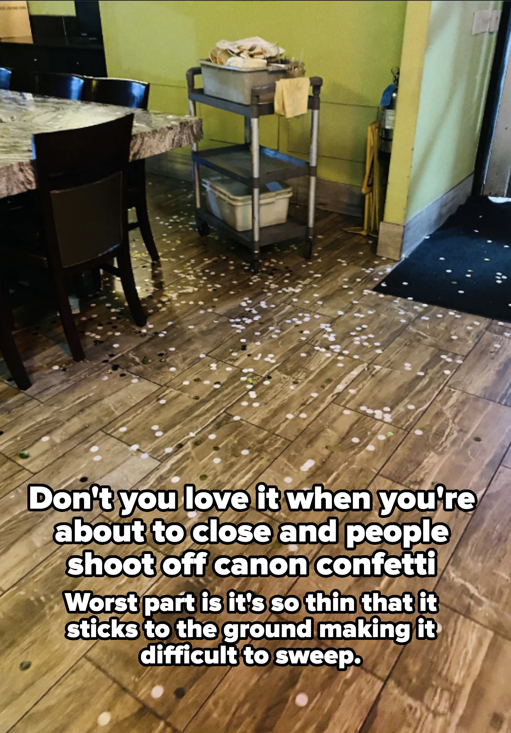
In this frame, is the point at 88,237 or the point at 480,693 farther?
the point at 88,237

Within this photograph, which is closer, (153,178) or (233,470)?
(233,470)

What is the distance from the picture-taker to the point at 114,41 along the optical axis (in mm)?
2379

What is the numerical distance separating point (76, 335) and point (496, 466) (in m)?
1.55

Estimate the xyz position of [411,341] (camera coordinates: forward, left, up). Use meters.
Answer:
(2.37, -0.64, 0.10)

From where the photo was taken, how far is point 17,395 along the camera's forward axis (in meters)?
2.06

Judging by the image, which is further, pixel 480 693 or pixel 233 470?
pixel 233 470

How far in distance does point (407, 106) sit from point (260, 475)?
1917 millimetres

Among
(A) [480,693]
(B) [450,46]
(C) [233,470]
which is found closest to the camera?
(A) [480,693]

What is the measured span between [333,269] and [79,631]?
2.15 m

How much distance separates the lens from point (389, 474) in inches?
67.4

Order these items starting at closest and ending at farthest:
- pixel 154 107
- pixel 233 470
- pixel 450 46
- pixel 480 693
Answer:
1. pixel 480 693
2. pixel 233 470
3. pixel 450 46
4. pixel 154 107

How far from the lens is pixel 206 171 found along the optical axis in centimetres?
363

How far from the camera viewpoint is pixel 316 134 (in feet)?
8.85

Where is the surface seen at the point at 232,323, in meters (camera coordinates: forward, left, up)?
(2.51, 0.10, 0.19)

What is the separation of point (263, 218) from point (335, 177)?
35.8 inches

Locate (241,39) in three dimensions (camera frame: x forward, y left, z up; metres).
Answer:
(2.62, 0.06, 1.49)

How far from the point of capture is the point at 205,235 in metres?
3.36

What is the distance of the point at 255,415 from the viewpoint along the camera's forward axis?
1.96m

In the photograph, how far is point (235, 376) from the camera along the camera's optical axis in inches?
84.9

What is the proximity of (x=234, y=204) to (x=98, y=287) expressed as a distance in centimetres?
79

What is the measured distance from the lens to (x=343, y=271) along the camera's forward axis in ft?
9.68

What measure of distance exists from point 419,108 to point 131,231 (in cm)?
174
